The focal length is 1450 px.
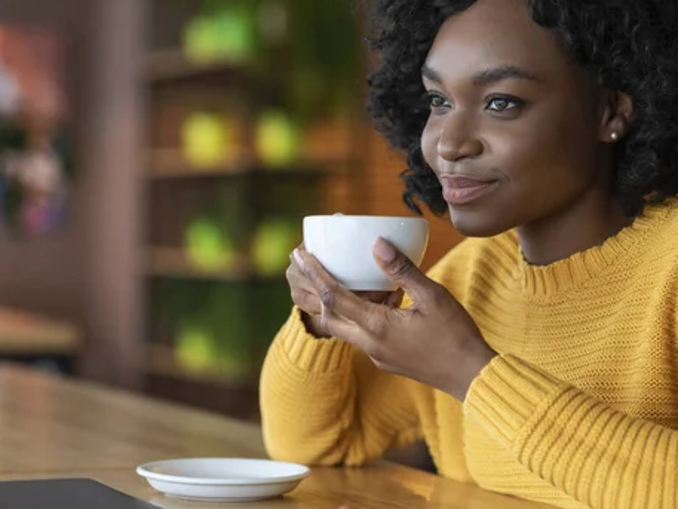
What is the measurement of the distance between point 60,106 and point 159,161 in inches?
35.7

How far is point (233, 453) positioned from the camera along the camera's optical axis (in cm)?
176

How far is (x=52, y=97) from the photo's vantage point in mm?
6775

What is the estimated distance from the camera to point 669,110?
151 centimetres

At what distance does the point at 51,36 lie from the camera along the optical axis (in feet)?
22.1

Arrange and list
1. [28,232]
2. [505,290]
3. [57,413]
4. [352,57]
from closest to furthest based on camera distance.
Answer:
[505,290] → [57,413] → [352,57] → [28,232]

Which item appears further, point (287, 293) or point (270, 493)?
point (287, 293)

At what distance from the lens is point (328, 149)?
5.25m

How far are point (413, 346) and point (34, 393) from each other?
45.4 inches

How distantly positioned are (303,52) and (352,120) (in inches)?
12.0

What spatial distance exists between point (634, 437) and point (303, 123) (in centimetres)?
404

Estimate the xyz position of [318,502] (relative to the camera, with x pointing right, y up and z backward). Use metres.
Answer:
(-0.02, -0.24, -1.42)

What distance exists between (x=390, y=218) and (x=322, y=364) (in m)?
0.42

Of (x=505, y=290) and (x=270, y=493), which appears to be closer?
(x=270, y=493)

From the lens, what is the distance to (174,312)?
6.01m

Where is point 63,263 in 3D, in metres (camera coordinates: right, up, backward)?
(-1.30, -0.04, -6.84)

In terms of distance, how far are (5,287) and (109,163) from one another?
74 cm

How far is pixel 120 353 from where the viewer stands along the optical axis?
6.50 m

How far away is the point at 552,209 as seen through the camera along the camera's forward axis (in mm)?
1516

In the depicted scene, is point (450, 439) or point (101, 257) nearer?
point (450, 439)

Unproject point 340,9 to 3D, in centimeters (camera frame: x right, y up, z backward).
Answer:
(1, 88, -520)

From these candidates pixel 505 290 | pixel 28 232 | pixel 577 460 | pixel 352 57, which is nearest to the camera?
pixel 577 460

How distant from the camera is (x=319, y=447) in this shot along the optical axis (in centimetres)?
171
